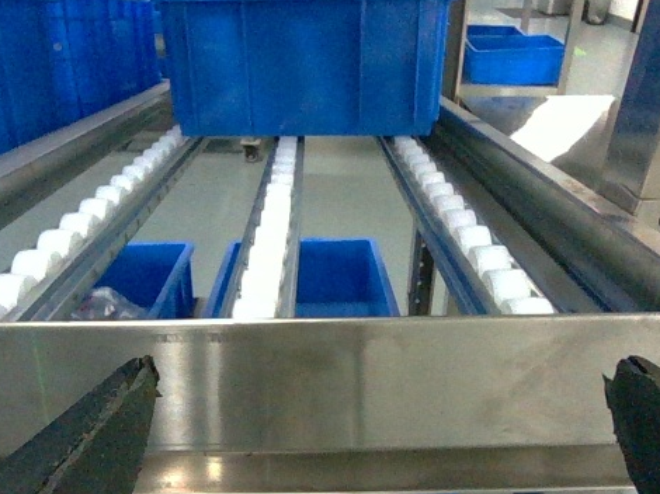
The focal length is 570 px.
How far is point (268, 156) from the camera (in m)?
0.63
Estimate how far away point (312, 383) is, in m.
0.24
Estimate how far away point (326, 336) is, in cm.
23.5
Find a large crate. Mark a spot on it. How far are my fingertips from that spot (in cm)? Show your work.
Where the fingertips would meet: pixel (378, 374), depth ≈ 10.1 cm
Large crate: pixel (288, 62), depth ≈ 65.0 cm
Forward = object depth - fingertip depth = 65.0 - 10.1 = 54.9 cm
Right of the fingertips ≈ -5.5 cm
Down from the fingertips ≈ -23.6 cm
Distance = √(forward² + right² + down²) = √(54.9² + (-5.5)² + (-23.6)²) = 60.0 cm
